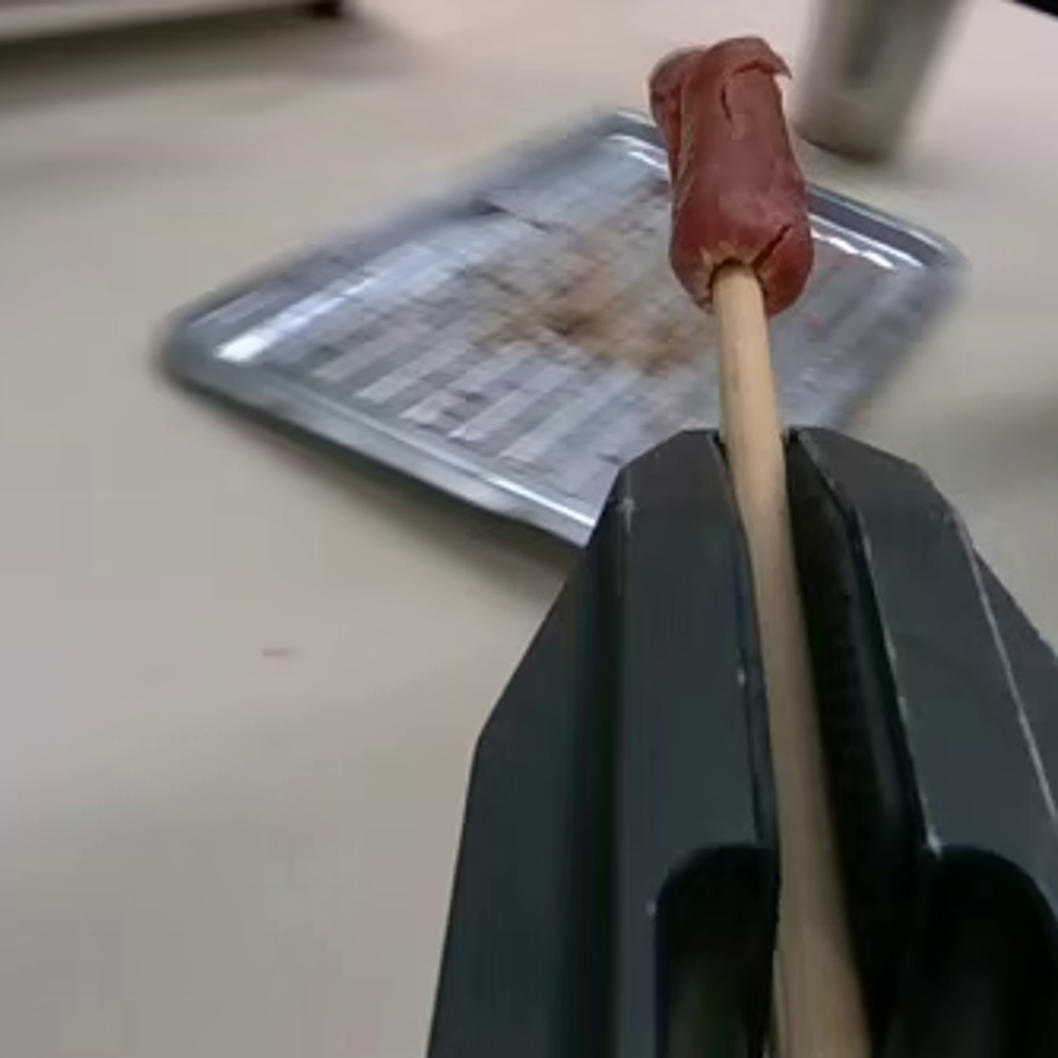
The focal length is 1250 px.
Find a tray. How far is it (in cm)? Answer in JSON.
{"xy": [261, 334], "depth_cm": 29.0}
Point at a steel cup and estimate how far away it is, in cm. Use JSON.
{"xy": [888, 30], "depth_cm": 47.8}
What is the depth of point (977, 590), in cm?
7.4
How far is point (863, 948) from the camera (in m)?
0.064
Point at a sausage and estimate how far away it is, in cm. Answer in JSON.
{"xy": [733, 172], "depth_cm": 14.3}
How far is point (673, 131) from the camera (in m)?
0.168
